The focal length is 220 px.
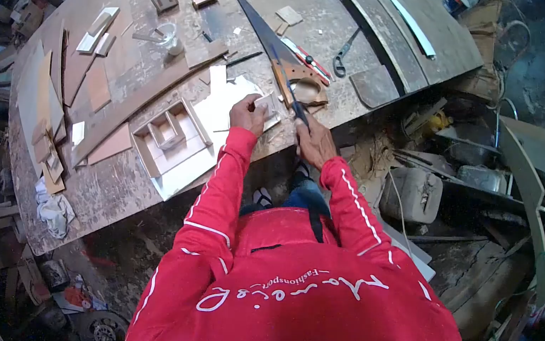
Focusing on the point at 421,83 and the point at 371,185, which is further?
the point at 371,185

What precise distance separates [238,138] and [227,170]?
0.205 feet

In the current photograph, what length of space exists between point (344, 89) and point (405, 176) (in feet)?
2.62

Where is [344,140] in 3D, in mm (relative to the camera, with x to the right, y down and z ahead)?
(473, -194, 1373)

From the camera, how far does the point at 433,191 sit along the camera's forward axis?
1019 mm

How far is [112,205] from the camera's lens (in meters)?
0.52

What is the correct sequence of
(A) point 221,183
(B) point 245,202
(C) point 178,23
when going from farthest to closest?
(B) point 245,202 → (C) point 178,23 → (A) point 221,183

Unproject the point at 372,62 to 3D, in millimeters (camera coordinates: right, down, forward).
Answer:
(323, -335, 576)

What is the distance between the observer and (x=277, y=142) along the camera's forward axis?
0.55 metres

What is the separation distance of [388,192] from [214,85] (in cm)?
122.0

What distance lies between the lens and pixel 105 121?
0.51 meters

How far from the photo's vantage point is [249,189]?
135.3 centimetres

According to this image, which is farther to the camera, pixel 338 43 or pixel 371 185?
pixel 371 185

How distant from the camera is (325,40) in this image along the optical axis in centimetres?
55.8

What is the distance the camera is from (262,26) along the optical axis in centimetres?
53.5

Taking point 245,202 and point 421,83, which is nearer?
point 421,83

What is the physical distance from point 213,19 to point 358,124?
3.602 ft

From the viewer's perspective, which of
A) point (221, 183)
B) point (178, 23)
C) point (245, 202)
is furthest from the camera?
point (245, 202)

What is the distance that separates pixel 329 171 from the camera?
0.40 metres

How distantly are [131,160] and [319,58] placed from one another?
2.005 feet

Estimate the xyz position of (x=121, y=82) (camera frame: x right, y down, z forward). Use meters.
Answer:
(-0.461, -0.272, 0.514)

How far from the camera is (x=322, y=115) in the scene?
0.56m

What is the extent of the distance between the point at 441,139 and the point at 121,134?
1619 millimetres
